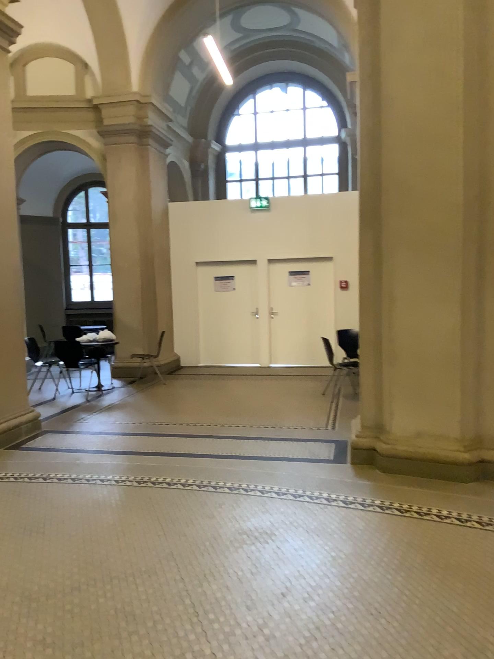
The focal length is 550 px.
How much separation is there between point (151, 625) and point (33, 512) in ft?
5.45

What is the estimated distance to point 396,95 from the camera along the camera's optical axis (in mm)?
4195

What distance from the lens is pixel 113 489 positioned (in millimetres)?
4145

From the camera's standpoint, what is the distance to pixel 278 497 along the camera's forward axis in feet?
12.8

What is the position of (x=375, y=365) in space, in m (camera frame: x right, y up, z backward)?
(1.07, -0.32, -4.61)

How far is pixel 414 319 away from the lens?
4.24 meters

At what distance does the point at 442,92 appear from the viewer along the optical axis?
4.05 metres

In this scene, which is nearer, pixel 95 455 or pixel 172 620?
pixel 172 620

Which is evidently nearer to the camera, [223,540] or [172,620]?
[172,620]

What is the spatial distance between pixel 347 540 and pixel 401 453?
1288 mm

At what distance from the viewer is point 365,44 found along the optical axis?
427cm

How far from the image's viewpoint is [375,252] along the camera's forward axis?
4492 millimetres

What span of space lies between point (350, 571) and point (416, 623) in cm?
50

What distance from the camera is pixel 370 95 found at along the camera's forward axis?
430cm

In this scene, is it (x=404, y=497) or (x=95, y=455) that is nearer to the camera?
(x=404, y=497)

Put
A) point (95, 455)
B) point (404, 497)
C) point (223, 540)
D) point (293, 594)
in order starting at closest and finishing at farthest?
point (293, 594) < point (223, 540) < point (404, 497) < point (95, 455)

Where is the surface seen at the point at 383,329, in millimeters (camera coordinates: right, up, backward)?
(1116, -16, -4535)

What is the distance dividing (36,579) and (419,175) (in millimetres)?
3670

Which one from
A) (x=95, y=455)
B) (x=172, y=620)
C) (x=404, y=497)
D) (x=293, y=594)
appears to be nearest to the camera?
(x=172, y=620)

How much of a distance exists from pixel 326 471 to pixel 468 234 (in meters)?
2.12

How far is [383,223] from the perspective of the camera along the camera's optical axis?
14.5ft

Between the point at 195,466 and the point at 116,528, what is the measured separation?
1.17 m

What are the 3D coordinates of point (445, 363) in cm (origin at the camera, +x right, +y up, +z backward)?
(150, -27, -417)
